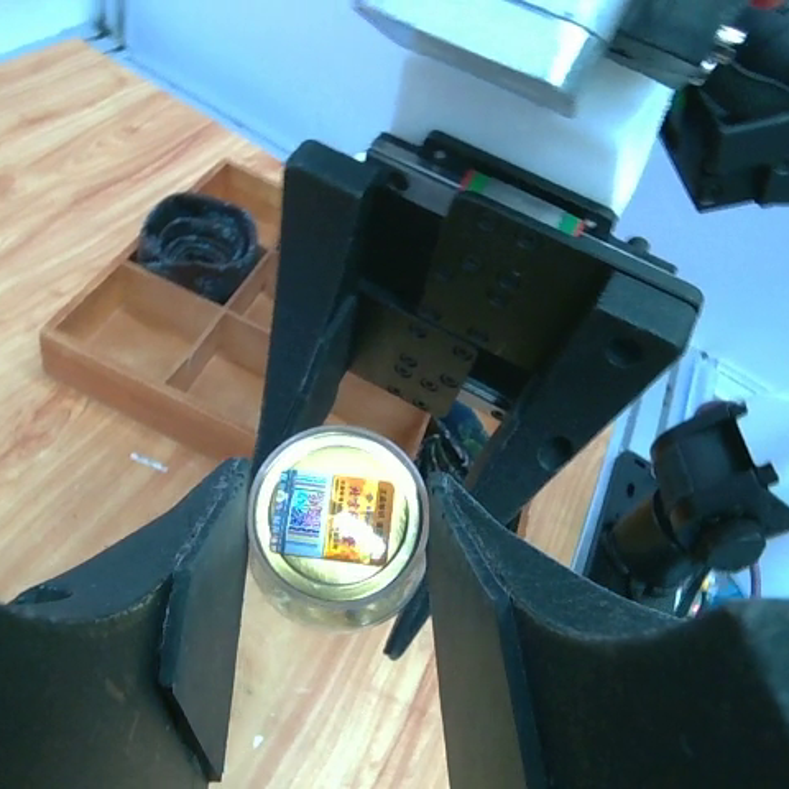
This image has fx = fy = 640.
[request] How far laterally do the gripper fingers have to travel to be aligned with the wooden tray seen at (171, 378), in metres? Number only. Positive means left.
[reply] 0.118
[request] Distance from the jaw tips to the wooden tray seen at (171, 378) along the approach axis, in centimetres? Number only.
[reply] 20.0
